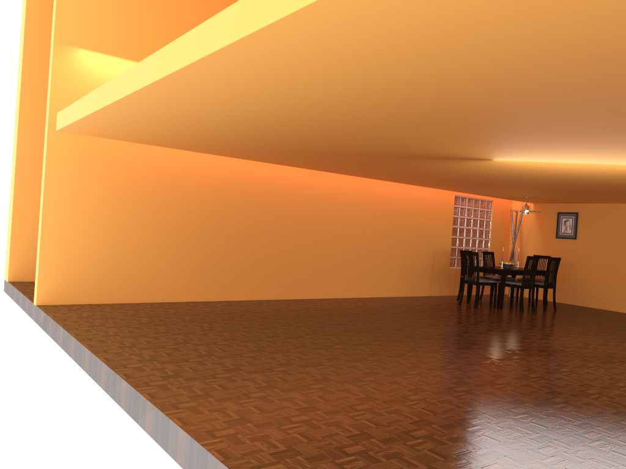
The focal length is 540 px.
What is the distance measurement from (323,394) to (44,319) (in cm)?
319

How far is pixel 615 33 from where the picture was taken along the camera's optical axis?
1894mm

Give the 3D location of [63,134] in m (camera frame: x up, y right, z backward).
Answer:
(1.02, -2.55, -5.53)

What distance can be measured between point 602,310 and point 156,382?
775 centimetres

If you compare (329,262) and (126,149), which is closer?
(126,149)

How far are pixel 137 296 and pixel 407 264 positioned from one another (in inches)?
169

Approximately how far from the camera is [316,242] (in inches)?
296

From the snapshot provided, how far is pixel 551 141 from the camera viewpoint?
394 centimetres

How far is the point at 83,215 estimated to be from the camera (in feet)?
18.6

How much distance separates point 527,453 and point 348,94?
2.01 m

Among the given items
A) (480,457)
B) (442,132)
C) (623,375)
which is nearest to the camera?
(480,457)

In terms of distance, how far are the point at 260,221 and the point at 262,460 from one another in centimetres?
488

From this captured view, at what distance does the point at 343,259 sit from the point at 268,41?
5.73m

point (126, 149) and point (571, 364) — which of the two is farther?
point (126, 149)

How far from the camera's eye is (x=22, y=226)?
714 centimetres

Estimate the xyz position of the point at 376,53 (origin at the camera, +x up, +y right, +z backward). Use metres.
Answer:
(0.76, 0.27, -2.28)

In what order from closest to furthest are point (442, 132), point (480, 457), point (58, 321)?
point (480, 457)
point (442, 132)
point (58, 321)

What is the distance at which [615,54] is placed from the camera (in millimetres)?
2095

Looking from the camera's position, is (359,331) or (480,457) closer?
(480,457)

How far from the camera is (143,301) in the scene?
20.0ft

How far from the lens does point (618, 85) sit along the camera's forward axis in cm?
249

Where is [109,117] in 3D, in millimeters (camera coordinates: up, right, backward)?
(909, -1578, -4209)

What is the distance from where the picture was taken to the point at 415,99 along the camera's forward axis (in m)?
3.00
